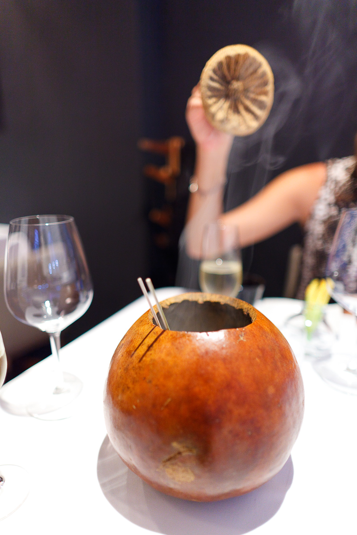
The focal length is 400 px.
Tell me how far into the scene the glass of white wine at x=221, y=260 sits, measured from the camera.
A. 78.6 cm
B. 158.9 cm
A. 78.6 cm
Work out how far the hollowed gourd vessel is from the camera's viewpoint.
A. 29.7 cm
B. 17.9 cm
A. 29.7 cm
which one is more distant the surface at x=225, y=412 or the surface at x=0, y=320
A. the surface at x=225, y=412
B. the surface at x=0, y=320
B. the surface at x=0, y=320
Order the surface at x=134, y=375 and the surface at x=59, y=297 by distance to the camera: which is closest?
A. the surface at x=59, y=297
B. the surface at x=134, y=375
B. the surface at x=134, y=375
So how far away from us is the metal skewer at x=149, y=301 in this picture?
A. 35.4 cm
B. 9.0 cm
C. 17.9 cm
A. 35.4 cm
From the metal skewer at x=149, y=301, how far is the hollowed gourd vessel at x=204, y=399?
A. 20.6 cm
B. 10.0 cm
B. 10.0 cm
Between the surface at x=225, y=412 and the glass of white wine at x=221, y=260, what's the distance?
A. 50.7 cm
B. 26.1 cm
A. 50.7 cm
